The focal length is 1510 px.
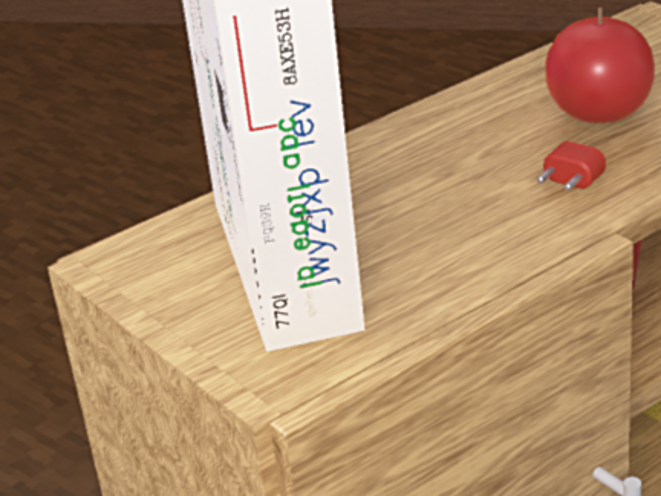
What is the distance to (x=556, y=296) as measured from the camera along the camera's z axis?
843mm

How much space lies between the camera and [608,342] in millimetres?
892

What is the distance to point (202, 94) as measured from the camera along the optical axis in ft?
2.863

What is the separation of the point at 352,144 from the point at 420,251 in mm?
143

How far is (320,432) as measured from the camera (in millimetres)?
765

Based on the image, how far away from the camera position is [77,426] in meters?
2.929

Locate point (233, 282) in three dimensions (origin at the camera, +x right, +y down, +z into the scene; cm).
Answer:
(-5.6, 2.0, 87.2)

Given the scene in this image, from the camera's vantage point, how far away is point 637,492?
91.1cm

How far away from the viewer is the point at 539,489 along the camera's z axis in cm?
90.6

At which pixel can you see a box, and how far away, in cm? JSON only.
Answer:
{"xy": [273, 118], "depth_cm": 74.1}

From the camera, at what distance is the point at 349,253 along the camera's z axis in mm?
790

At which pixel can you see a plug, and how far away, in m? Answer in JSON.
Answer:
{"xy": [573, 166], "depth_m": 0.917}

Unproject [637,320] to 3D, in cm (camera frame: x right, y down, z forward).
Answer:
(21.3, 5.0, 103.2)
